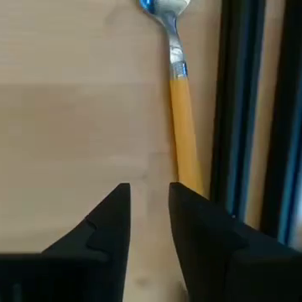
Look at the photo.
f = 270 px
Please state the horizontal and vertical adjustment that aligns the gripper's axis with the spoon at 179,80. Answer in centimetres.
Right: 2.2 centimetres and up: 3.7 centimetres.
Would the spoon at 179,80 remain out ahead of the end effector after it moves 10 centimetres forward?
No.
